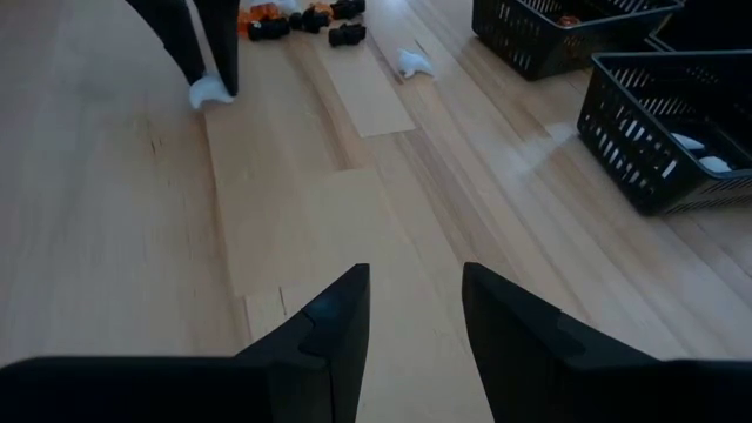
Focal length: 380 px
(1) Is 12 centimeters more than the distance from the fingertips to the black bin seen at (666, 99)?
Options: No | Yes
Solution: No
